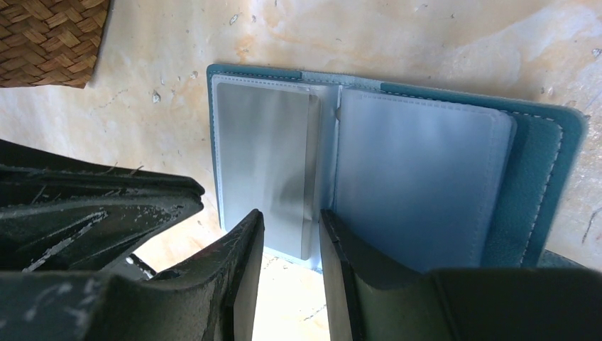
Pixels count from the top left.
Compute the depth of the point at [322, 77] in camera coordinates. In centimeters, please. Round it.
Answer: Roughly 13 cm.
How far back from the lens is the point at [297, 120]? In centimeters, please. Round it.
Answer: About 13 cm from the camera.
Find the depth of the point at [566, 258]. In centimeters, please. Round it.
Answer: About 10 cm from the camera.
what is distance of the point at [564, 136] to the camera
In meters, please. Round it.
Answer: It's about 0.09 m away.
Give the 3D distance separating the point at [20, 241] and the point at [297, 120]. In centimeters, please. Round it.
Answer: I'd say 12 cm.
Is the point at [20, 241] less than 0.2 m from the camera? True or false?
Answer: True
